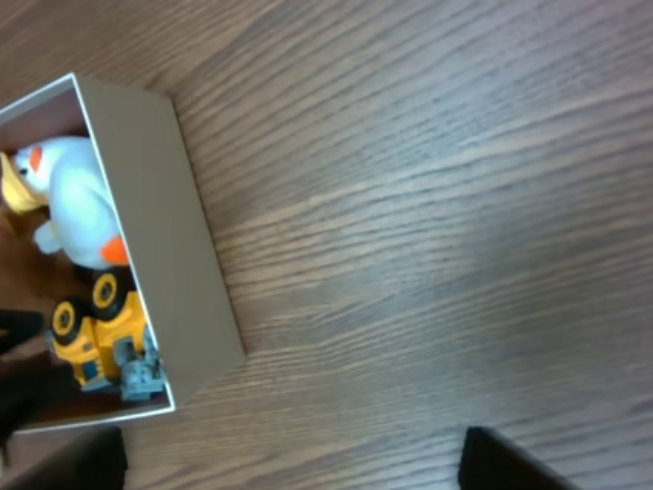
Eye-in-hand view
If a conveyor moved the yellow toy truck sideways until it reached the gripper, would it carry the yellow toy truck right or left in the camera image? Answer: right
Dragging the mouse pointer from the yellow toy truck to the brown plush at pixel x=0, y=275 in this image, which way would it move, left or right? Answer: left
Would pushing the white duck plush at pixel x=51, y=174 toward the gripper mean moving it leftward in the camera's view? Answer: no
